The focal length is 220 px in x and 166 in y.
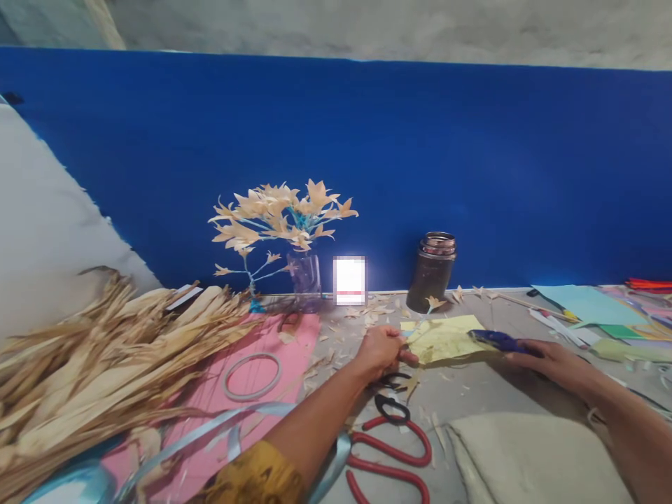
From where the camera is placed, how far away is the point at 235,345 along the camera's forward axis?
459mm

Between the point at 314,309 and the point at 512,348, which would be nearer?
the point at 512,348

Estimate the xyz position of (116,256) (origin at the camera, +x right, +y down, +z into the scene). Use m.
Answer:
(-0.431, 0.011, 0.496)

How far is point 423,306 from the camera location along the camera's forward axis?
49.2cm

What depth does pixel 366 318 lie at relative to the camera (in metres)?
0.504

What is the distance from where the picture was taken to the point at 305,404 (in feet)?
0.922

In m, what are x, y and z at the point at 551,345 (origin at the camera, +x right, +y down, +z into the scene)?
(0.321, 0.186, 0.295)

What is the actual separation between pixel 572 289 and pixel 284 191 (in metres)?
0.816

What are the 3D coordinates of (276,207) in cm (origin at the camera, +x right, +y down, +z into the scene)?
(-8.7, -8.7, 34.0)

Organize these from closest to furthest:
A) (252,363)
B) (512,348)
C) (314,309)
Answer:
1. (512,348)
2. (252,363)
3. (314,309)

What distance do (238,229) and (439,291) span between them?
16.70 inches

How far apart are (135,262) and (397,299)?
60.0cm

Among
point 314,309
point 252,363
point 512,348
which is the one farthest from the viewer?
point 314,309

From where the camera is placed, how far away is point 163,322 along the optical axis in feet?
1.526

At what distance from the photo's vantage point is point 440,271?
0.434m

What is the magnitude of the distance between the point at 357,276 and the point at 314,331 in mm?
188

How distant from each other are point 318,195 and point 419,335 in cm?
40.7

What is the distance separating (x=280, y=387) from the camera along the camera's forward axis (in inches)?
14.46

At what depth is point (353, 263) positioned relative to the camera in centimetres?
54.7

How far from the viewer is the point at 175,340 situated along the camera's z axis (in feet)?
1.293

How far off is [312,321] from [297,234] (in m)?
0.293
